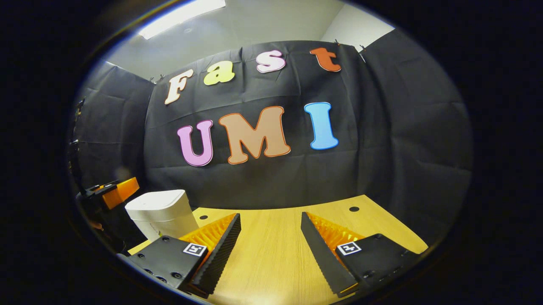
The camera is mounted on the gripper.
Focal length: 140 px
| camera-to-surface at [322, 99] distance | 68cm. |
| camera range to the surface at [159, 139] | 82cm. |
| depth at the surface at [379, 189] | 70cm. |
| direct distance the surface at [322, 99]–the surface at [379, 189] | 75cm. |
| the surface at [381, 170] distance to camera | 68cm. |
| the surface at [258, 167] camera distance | 77cm. |
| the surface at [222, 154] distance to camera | 78cm. |
